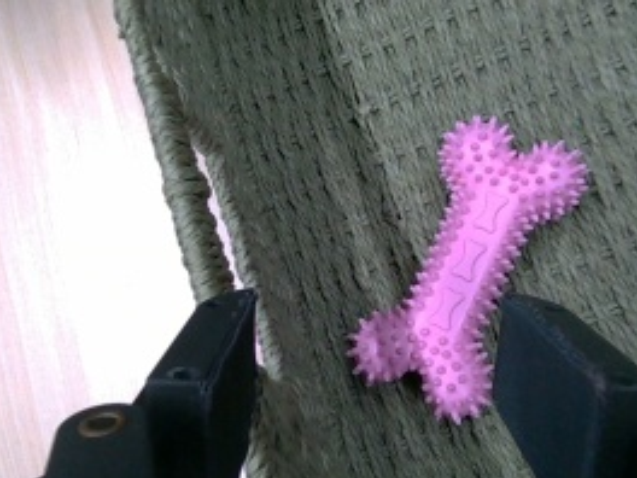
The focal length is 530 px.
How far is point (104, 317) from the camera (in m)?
0.26
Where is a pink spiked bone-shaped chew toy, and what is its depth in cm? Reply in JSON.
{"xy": [474, 283], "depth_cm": 19.9}
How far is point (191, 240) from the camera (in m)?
0.12
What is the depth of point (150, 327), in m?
0.26
